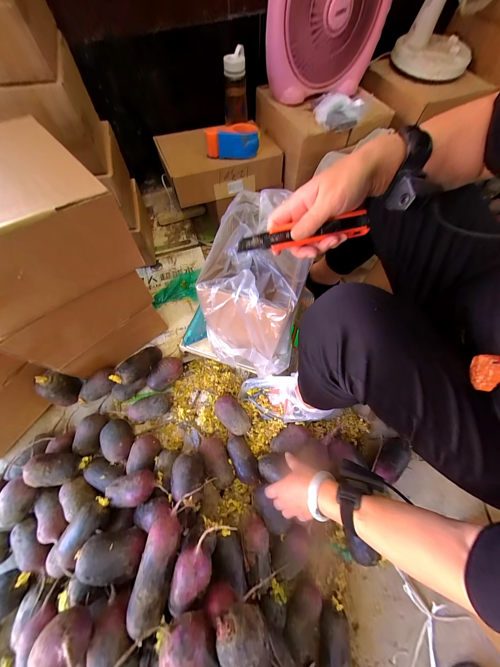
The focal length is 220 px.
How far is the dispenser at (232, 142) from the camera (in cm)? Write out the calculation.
Endpoints: (205, 140), (259, 140)
Actual size ≈ 15.9 cm
Size in pixels = 259 - 205 = 54 px
Distance = focal length * actual size / size in pixels = 220 * 15.9 / 54 = 64.8 cm
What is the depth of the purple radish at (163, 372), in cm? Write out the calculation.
Endpoints: (178, 358), (153, 390)
Actual size ≈ 11.3 cm
Size in pixels = sqrt((178 - 153)^2 + (390 - 358)^2) = 41 px
Distance = focal length * actual size / size in pixels = 220 * 11.3 / 41 = 60.6 cm
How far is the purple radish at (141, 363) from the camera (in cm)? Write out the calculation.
Endpoints: (120, 378), (161, 351)
Actual size ≈ 12.8 cm
Size in pixels = sqrt((161 - 120)^2 + (378 - 351)^2) = 49 px
Distance = focal length * actual size / size in pixels = 220 * 12.8 / 49 = 57.5 cm
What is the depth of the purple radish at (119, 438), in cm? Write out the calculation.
Endpoints: (116, 418), (116, 464)
Actual size ≈ 11.3 cm
Size in pixels = 464 - 418 = 46 px
Distance = focal length * actual size / size in pixels = 220 * 11.3 / 46 = 54.0 cm
